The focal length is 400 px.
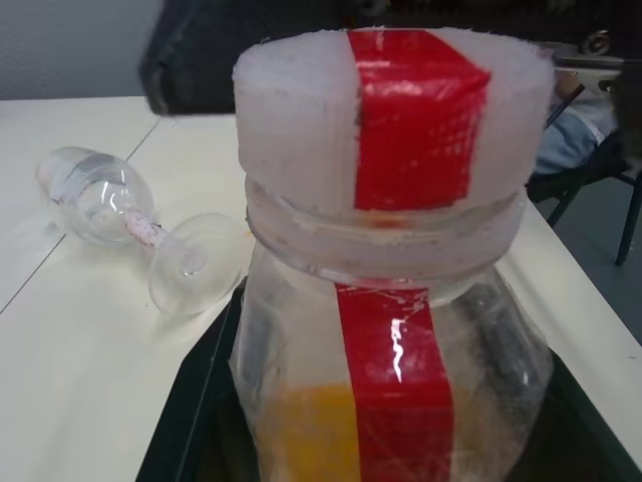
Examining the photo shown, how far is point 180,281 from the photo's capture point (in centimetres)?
26.9

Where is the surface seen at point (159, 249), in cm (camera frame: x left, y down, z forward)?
(10.6, 0.4, 26.1)

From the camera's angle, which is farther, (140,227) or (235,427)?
(140,227)

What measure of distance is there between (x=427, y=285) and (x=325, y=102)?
0.03 m

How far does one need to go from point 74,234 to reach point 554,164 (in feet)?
3.39

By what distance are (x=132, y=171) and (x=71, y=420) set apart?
0.595 ft

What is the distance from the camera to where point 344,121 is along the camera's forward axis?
0.06m

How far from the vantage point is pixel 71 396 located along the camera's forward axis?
0.22 m

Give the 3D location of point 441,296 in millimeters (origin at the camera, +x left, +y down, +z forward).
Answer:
(-19, 8, 62)

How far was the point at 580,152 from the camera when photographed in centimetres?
95.3

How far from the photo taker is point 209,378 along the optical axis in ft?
0.21

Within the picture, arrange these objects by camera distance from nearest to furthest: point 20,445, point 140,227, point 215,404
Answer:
point 215,404, point 20,445, point 140,227

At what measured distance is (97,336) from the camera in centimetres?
24.9

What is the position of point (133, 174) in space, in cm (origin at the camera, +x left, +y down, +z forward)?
(14.5, -5.4, 30.6)

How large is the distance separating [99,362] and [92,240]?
9.9 centimetres

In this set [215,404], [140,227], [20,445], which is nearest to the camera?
[215,404]

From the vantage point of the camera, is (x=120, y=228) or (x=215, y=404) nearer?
(x=215, y=404)

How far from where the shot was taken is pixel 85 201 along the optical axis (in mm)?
280

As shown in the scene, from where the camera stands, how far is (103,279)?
0.29 m

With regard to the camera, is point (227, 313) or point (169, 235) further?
point (169, 235)

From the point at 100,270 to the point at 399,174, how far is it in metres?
0.30

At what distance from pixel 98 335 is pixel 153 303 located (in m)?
0.04

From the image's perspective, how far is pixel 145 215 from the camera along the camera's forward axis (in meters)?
0.28
